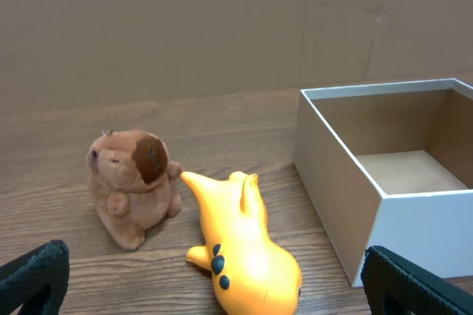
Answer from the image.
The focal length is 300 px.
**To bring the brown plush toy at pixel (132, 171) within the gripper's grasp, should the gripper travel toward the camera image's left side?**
yes

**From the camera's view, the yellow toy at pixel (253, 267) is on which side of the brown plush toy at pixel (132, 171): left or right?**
right

